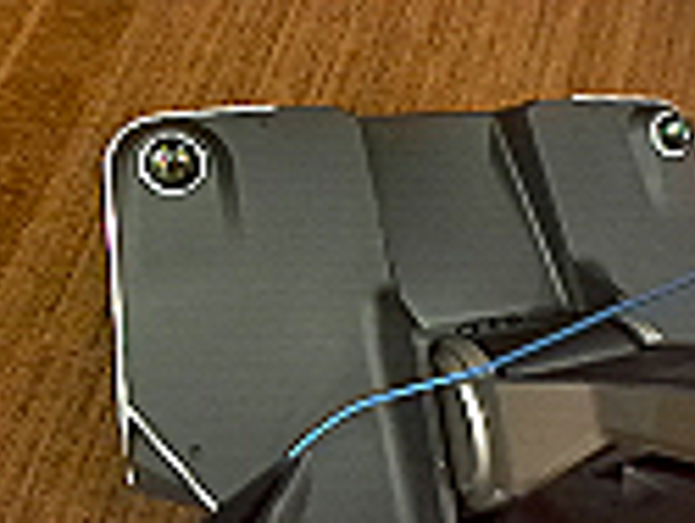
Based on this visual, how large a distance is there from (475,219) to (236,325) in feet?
0.884

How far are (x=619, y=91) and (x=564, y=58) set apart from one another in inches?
5.09

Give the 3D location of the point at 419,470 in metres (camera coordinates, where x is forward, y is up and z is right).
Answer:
(0.383, -0.160, 0.056)

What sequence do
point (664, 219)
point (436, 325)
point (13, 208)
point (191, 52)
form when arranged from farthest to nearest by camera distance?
point (191, 52) > point (13, 208) > point (664, 219) > point (436, 325)

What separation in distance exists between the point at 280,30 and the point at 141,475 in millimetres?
662

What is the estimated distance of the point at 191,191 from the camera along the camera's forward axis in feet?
1.440

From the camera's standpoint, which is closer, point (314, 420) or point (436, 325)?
point (314, 420)

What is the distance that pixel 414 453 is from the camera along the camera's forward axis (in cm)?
38.6

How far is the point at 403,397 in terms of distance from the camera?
1.296 ft

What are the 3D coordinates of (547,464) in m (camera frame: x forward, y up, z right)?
(0.311, -0.128, 0.127)

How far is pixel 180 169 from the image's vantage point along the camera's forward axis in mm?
441

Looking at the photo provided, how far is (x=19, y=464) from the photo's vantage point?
62.4 cm

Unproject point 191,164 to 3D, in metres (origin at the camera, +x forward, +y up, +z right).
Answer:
(0.443, 0.084, -0.133)

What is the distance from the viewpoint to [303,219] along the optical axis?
45.0 centimetres

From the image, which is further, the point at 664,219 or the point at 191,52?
the point at 191,52

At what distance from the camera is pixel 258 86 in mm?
769

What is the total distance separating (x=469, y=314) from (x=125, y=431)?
31.5cm

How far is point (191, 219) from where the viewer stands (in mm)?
433

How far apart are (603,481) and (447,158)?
362mm

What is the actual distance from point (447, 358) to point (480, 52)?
698 mm

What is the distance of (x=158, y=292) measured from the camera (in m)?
0.415

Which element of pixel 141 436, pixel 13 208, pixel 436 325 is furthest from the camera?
pixel 13 208

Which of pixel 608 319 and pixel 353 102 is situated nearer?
pixel 608 319
